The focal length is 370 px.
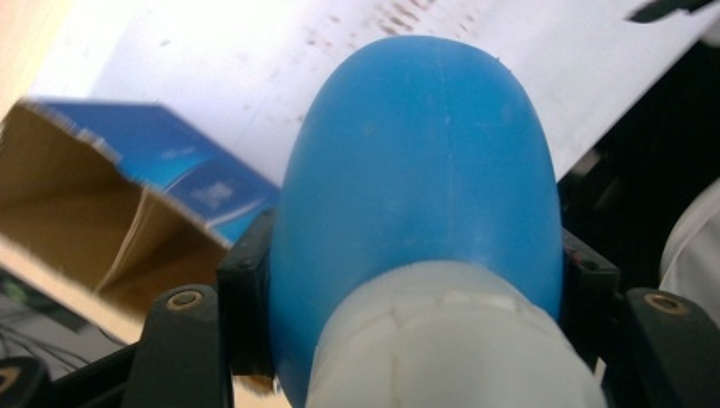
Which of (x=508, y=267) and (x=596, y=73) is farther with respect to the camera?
(x=596, y=73)

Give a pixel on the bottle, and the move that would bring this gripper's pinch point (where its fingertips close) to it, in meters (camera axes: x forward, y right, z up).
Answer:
(423, 170), offset (-0.043, 0.002, 0.014)

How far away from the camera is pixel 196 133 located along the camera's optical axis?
15.08 inches

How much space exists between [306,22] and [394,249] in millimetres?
357

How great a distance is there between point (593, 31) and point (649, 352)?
0.403 meters

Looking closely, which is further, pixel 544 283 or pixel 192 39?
pixel 192 39

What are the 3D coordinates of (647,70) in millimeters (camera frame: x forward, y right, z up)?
(367, 289, 134)

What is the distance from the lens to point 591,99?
1.235 ft

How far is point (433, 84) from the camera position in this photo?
7.9 cm

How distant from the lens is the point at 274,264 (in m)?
0.078

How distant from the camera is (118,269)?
0.964 feet

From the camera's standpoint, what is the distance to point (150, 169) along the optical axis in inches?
10.41

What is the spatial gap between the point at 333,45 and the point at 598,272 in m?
0.351

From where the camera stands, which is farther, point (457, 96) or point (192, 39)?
point (192, 39)

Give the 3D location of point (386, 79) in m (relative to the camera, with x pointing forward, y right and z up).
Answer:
(0.080, 0.006, 0.027)

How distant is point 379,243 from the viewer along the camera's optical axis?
67 millimetres

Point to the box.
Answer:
(128,211)

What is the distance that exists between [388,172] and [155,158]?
0.880 ft

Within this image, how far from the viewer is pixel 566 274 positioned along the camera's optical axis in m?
0.079
